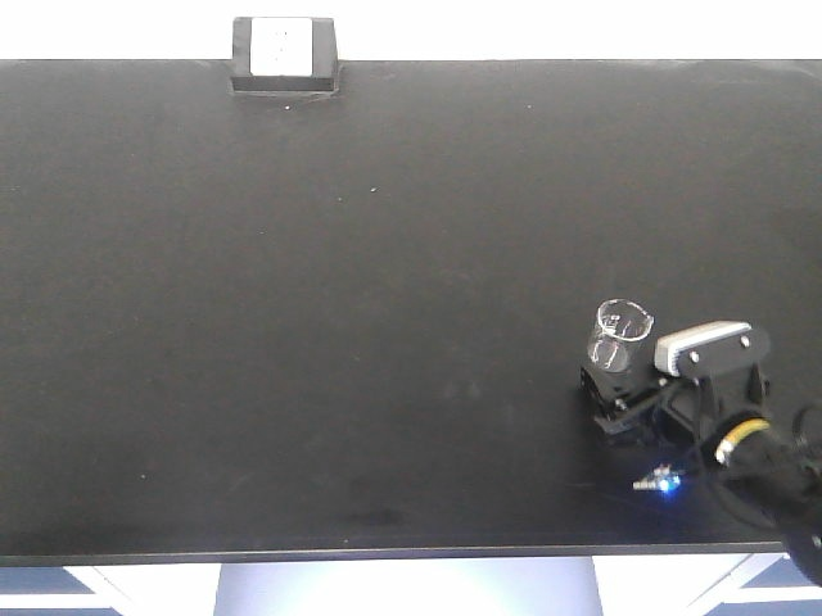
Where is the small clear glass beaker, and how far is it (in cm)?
(620, 324), 61.7 cm
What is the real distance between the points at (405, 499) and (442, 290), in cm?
23.9
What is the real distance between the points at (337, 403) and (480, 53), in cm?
65.4
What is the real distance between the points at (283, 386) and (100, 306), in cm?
23.0
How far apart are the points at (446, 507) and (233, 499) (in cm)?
17.9
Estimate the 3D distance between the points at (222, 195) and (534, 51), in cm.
53.9
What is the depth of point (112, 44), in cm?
96.7
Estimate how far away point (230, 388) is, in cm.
60.1
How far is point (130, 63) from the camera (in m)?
0.99
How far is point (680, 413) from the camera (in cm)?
49.9
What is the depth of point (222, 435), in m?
0.57
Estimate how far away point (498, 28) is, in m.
0.96
